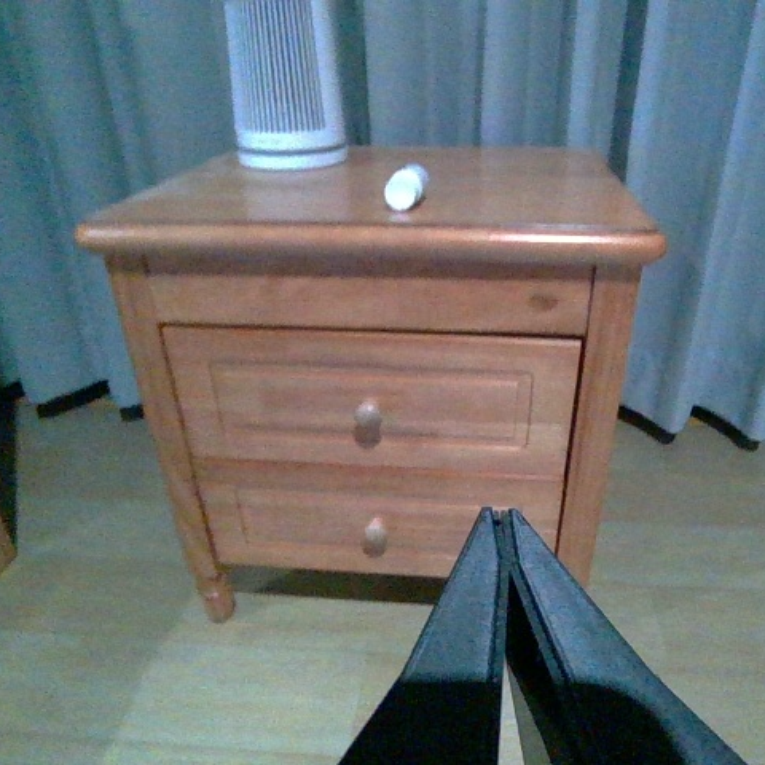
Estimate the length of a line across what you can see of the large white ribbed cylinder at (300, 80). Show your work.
Actual span: about 11.9 cm
Endpoints: (231, 88), (339, 77)
Span in pixels = sqrt((339 - 231)^2 + (88 - 77)^2) = 109 px
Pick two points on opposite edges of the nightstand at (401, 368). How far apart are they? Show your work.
Actual span: about 44.4 cm
Endpoints: (141, 396), (626, 345)
Span in pixels = sqrt((626 - 141)^2 + (396 - 345)^2) = 488 px
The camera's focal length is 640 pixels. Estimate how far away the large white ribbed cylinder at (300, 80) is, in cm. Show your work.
Depth = focal length * actual span / span in pixels = 640 * 11.9 / 109 = 69.9 cm
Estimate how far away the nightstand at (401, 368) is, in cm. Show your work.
Depth = focal length * actual span / span in pixels = 640 * 44.4 / 488 = 58.2 cm
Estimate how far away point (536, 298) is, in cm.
51.3
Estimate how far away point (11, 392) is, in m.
1.230
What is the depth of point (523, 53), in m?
0.815
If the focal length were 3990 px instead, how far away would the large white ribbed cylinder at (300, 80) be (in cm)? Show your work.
Depth = focal length * actual span / span in pixels = 3990 * 11.9 / 109 = 435.6 cm
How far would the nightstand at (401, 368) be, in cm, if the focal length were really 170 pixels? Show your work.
Depth = focal length * actual span / span in pixels = 170 * 44.4 / 488 = 15.5 cm
